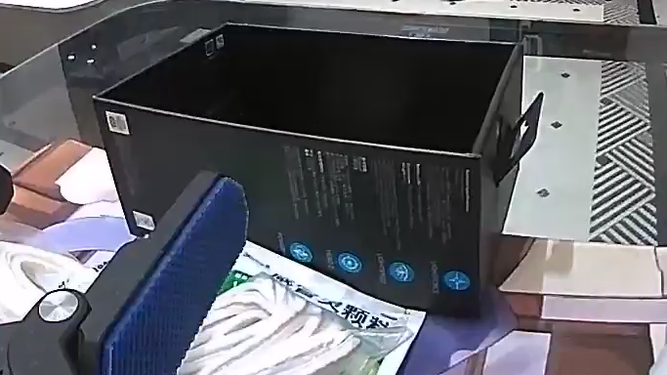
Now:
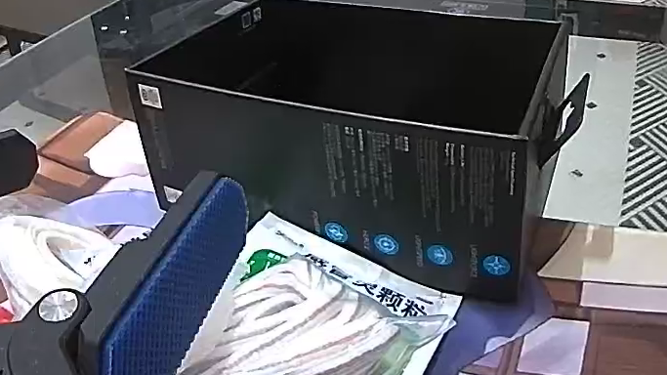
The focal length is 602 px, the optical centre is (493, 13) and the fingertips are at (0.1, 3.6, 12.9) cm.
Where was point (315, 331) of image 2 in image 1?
[280, 345]
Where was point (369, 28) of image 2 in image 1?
[331, 53]
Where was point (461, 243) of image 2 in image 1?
[422, 260]
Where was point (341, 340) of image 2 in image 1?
[304, 352]
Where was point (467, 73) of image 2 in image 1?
[424, 95]
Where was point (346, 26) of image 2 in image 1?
[308, 52]
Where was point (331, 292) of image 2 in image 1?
[295, 308]
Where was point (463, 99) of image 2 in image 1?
[419, 120]
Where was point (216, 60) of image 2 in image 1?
[181, 87]
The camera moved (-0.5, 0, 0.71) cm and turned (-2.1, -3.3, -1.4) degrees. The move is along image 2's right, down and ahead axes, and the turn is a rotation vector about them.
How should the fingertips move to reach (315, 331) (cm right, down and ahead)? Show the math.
Same point in image 1: (280, 345)
Lens distortion: too large to triangulate
Estimated depth: about 13.0 cm
Right of the camera: about -4.4 cm
Down from the camera: about 7.9 cm
Offset = (right, down, depth) - fingertips = (-4.4, 7.9, 13.0) - (0.1, 3.6, 12.9) = (-4.5, 4.3, 0.1) cm
Would closing now pinch that exact spot? no
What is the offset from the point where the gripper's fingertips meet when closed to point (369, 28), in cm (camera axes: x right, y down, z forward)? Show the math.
Same point in image 1: (331, 53)
Lens distortion: small
Without the rotation = (331, 53) rotated by (2.1, 3.3, 1.4) degrees = (367, 27)
Parallax in x = 367 - 369 = -2 px, too small to triangulate
Estimated depth: about 30.8 cm
Right of the camera: about -6.5 cm
Down from the camera: about 0.8 cm
Offset = (right, down, depth) - fingertips = (-6.5, 0.8, 30.8) - (0.1, 3.6, 12.9) = (-6.6, -2.8, 17.9) cm
Would closing now pinch that exact spot? no
